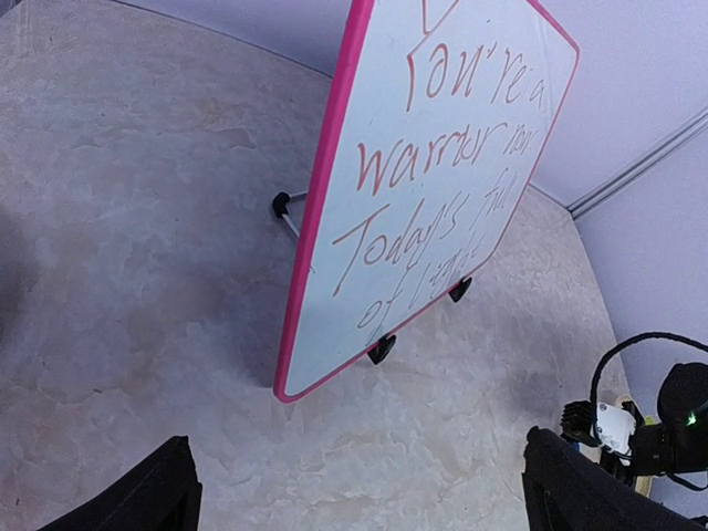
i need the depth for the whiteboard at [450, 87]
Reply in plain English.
The distance from the camera to the whiteboard is 18.0 centimeters.
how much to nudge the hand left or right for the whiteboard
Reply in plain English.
The lateral move that lines the hand up with the whiteboard is 4.8 centimeters right.
